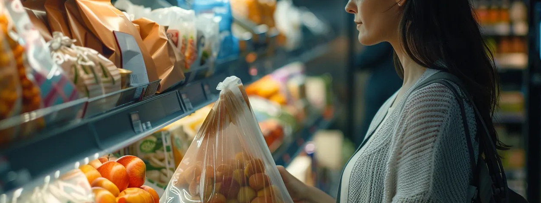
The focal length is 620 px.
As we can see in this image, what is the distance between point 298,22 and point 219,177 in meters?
2.27

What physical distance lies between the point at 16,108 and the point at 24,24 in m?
0.26

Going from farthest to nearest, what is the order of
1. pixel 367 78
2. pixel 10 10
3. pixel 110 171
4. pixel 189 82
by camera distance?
pixel 367 78
pixel 189 82
pixel 110 171
pixel 10 10

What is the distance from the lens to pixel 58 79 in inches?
38.5

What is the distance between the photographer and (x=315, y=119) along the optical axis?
3.73 m

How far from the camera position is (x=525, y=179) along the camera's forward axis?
4.23 meters

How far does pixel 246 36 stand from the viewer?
2347 millimetres

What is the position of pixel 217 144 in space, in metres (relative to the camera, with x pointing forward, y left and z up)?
(1.31, 0.11, -0.09)

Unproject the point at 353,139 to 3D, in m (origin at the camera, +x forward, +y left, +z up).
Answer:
(4.70, -0.63, -0.29)

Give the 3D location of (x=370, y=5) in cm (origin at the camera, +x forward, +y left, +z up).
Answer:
(147, -24, 23)

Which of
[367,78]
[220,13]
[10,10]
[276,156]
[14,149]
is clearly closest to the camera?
[14,149]

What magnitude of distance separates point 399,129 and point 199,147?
43 centimetres

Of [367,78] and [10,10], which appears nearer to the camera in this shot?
[10,10]

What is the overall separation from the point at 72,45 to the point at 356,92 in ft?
12.1

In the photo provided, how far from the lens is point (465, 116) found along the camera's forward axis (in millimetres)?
1303

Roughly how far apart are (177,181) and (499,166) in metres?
0.72

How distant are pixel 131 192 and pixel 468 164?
70 centimetres

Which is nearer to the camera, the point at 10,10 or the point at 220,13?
the point at 10,10

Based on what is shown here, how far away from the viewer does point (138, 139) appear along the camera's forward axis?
4.01 feet

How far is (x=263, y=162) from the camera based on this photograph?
52.8 inches

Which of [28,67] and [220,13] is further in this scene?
[220,13]

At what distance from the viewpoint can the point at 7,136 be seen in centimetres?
83

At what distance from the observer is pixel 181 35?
1.61 metres
